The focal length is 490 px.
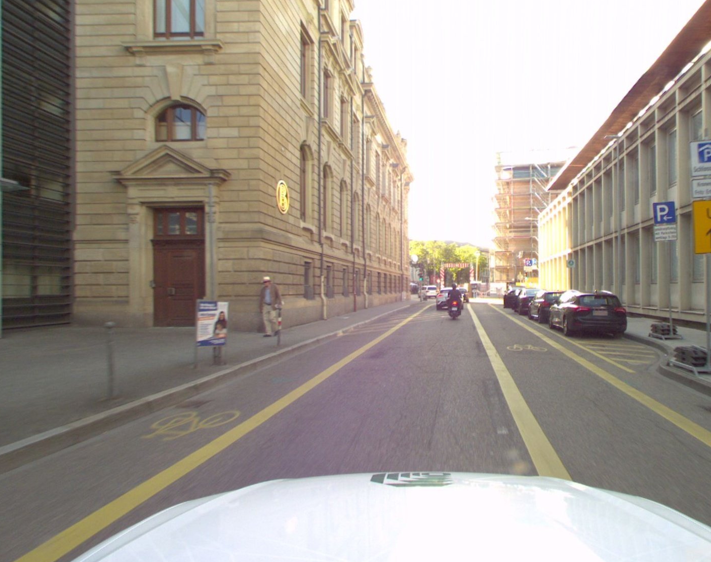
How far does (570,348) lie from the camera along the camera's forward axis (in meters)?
11.9

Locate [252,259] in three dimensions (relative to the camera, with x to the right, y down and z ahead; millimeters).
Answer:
(-3203, -689, 16206)

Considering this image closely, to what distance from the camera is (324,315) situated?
22.8m

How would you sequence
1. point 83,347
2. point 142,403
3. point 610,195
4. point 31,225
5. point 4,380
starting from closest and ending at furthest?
point 142,403
point 4,380
point 83,347
point 31,225
point 610,195

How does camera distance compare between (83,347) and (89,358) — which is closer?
(89,358)

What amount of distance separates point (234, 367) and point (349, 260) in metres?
19.7

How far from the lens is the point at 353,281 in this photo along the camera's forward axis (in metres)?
29.9

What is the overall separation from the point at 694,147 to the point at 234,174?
42.7ft

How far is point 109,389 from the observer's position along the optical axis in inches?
279

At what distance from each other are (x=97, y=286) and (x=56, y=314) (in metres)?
1.40

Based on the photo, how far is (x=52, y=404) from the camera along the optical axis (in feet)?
20.6

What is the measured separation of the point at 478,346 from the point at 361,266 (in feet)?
69.0

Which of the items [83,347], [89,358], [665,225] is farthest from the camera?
[665,225]

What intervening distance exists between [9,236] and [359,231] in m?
20.4

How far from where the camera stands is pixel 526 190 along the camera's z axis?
6803cm

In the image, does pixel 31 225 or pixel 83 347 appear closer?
pixel 83 347

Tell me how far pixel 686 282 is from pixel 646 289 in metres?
3.93

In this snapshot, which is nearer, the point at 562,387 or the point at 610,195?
the point at 562,387

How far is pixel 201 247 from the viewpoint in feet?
55.9

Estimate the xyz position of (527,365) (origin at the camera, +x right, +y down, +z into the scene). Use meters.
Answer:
(3.34, 1.61, 9.14)

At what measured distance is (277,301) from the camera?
49.6ft

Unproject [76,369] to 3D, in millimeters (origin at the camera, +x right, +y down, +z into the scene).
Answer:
(-4474, 1425, 8473)

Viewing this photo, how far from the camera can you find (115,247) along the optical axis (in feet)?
55.0
